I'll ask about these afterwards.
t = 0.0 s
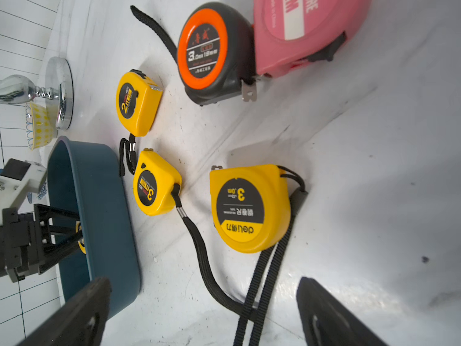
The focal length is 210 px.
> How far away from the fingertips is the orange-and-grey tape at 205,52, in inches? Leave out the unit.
5.1
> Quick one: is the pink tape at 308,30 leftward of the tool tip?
no
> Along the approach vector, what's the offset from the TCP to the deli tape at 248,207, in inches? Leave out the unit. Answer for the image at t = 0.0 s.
1.8
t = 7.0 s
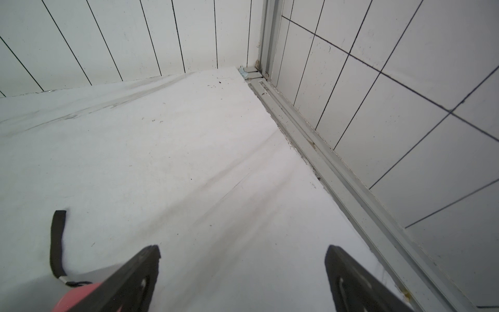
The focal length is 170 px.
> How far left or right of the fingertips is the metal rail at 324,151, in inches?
right by 5.0
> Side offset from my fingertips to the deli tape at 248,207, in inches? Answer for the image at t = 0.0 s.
right by 1.1
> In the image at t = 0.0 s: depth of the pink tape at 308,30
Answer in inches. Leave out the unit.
4.2
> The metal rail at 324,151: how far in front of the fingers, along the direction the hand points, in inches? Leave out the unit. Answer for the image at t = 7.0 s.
7.4
